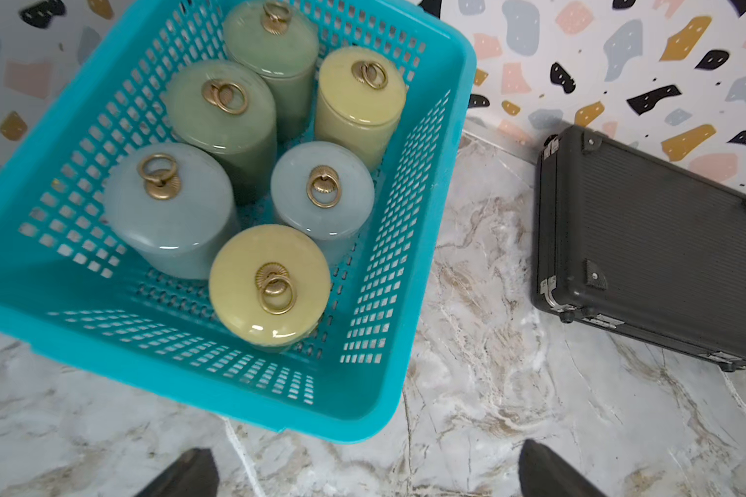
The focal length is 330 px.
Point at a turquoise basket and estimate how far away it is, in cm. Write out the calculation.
Position in the image: (41, 276)
Opposite edges: (43, 117), (435, 239)
Apparent size = √((435 - 43)² + (239 - 117)²) = 411 px
True size ≈ 26.4 cm
Depth = focal length · true size / apparent size = 330 · 26.4 / 411 = 21.2 cm
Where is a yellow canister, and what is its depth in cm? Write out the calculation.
Position in the image: (361, 86)
Opposite edges: (318, 86), (398, 122)
Apparent size = √((398 - 318)² + (122 - 86)²) = 88 px
True size ≈ 7.4 cm
Depth = focal length · true size / apparent size = 330 · 7.4 / 88 = 27.8 cm
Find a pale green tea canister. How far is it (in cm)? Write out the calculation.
Position in the image: (221, 105)
Opposite edges: (203, 149), (270, 91)
Apparent size = √((270 - 203)² + (149 - 91)²) = 89 px
True size ≈ 6.9 cm
Depth = focal length · true size / apparent size = 330 · 6.9 / 89 = 25.6 cm
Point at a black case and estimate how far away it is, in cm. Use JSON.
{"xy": [653, 258], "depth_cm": 34.9}
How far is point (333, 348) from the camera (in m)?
0.304
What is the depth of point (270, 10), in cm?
27.6
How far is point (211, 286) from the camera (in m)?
0.217
